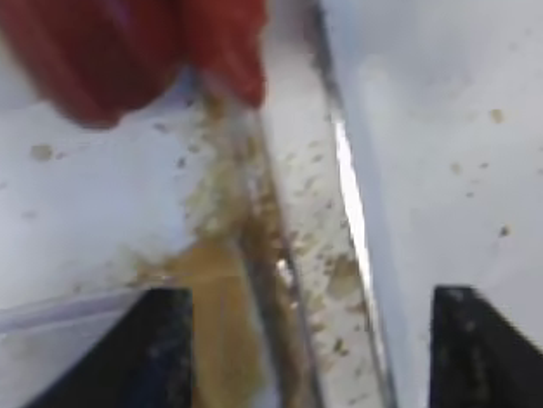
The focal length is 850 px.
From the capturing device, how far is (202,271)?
0.615ft

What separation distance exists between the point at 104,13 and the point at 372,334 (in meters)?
0.13

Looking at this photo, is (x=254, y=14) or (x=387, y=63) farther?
(x=387, y=63)

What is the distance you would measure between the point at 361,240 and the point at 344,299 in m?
0.02

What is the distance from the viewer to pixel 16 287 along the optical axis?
0.815ft

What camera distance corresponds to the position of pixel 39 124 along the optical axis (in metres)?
0.23

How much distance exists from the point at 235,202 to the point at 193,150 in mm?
19

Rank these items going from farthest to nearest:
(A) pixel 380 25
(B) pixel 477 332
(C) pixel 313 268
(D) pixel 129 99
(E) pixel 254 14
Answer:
(C) pixel 313 268, (A) pixel 380 25, (D) pixel 129 99, (E) pixel 254 14, (B) pixel 477 332

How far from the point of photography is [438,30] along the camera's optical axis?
0.748 feet

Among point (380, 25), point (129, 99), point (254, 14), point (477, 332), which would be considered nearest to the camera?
point (477, 332)

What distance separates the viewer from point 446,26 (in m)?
0.23

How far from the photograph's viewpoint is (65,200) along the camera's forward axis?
0.793 feet

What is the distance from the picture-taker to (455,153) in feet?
0.78

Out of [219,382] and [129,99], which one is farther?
[129,99]

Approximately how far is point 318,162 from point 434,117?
3.5cm

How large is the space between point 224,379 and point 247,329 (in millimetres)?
11

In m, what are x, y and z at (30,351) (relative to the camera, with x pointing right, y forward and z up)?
(-0.070, 0.254, -0.043)

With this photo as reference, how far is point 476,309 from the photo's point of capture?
0.11 meters

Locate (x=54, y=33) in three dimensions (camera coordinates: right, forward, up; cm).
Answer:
(-4.4, 17.3, 3.5)

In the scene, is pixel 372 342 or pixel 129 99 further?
pixel 372 342

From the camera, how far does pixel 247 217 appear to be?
244 mm

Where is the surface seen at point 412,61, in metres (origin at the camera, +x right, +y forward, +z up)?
(0.039, 0.230, 0.039)

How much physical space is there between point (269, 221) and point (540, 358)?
155mm
